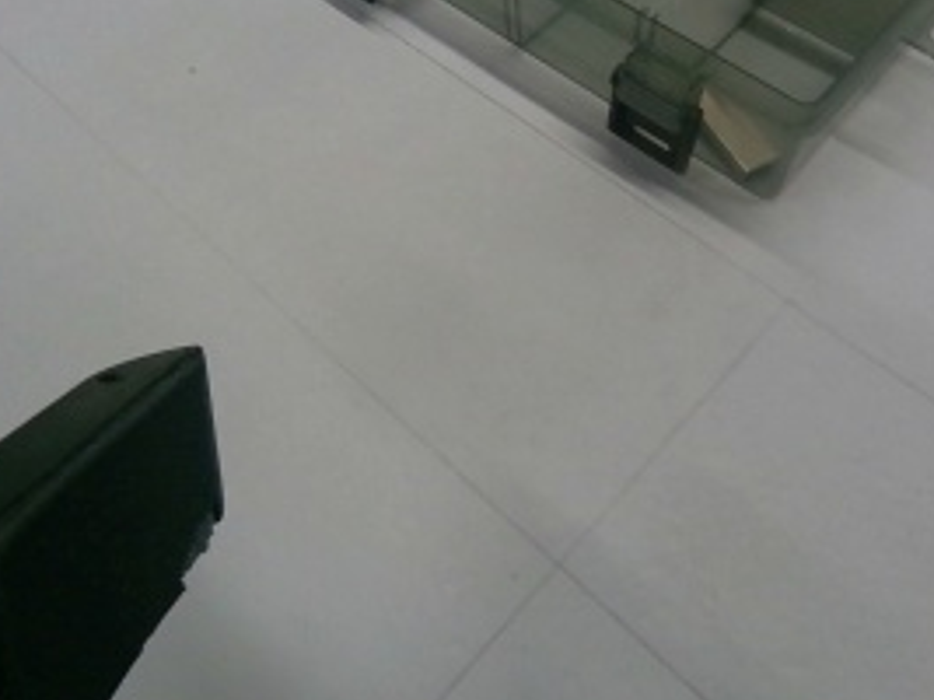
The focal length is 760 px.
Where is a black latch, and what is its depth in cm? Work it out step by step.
Position in the image: (659, 89)
Opposite edges: (612, 85), (696, 128)
Size in the image = sqrt((696 - 612)**2 + (128 - 85)**2) = 94 px
Real size ~ 2.6 cm
Depth = focal length * real size / size in the image = 760 * 2.6 / 94 = 21.0 cm
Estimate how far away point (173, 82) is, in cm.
25.0
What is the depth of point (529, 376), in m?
0.20
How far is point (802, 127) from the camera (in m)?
0.18
